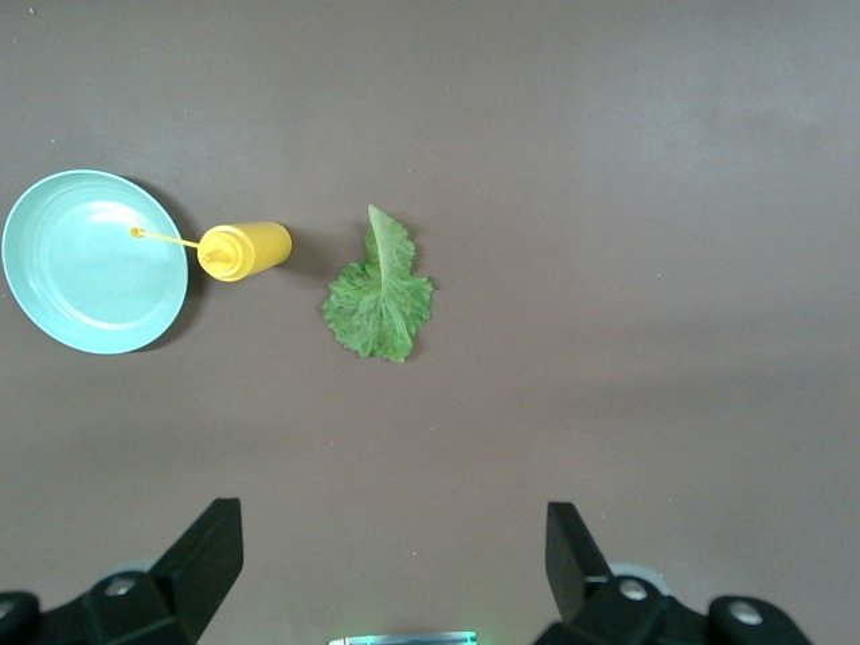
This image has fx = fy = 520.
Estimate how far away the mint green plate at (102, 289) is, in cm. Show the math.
Physical size ≈ 20.0 cm
Edges: (25, 192), (165, 331)
Size in the image = √((165 - 25)² + (331 - 192)²) = 197 px
Depth = focal length · physical size / size in the image = 520 · 20.0 / 197 = 52.8 cm
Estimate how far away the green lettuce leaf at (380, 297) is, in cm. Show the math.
Physical size ≈ 14.0 cm
Edges: (354, 350), (409, 241)
Size in the image = √((409 - 354)² + (350 - 241)²) = 122 px
Depth = focal length · physical size / size in the image = 520 · 14.0 / 122 = 59.7 cm
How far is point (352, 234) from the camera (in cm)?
57.7
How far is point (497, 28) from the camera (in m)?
0.533
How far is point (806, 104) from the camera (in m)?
0.548
